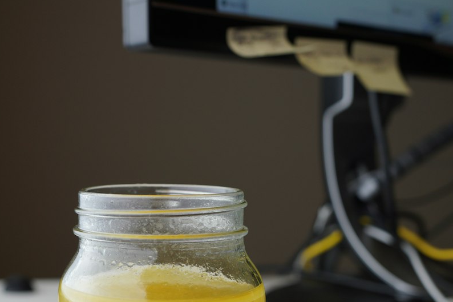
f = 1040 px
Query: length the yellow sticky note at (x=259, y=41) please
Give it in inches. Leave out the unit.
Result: 1.6
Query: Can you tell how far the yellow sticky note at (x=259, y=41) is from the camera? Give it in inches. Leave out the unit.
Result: 25.5
